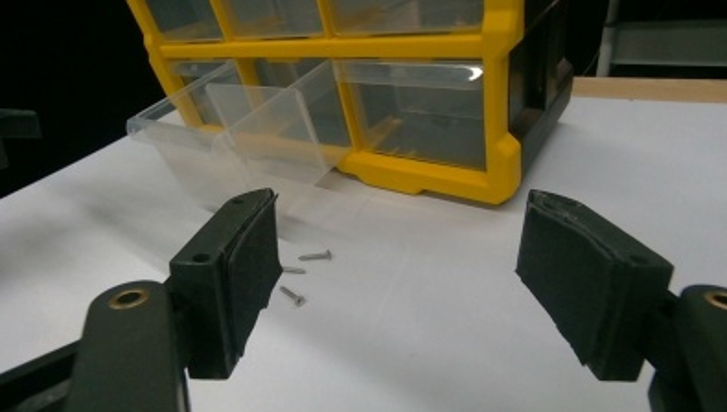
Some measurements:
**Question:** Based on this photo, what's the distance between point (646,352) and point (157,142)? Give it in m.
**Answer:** around 0.292 meters

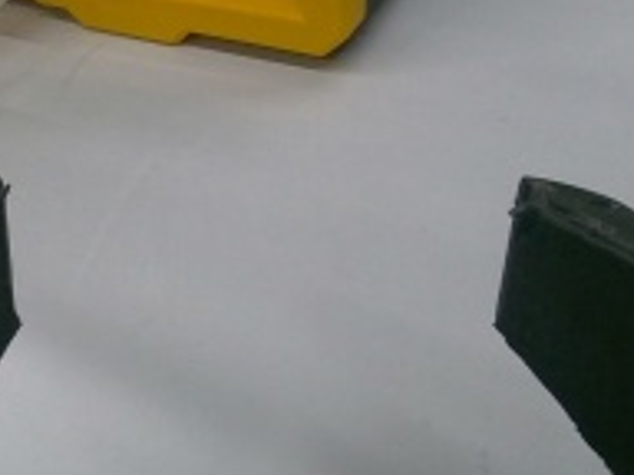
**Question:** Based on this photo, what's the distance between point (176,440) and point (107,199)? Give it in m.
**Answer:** around 0.092 meters

